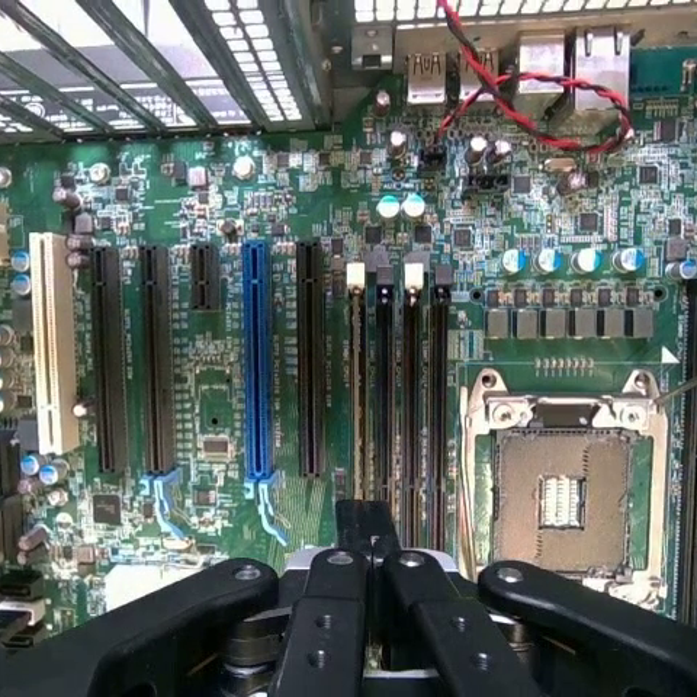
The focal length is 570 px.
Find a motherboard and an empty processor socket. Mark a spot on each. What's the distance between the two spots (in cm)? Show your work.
Motherboard: at (218, 421), depth ≈ 23.1 cm
Empty processor socket: at (561, 501), depth ≈ 21.8 cm
Gap across the image ≈ 13.7 cm
Depth gap = 23.1 − 21.8 = 1.3 cm
Total distance = √(gap across the image² + depth gap²) = √(13.7² + 1.3²) = 13.8 cm
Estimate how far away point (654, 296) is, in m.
0.21
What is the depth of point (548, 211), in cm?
21.2
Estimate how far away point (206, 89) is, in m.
0.18
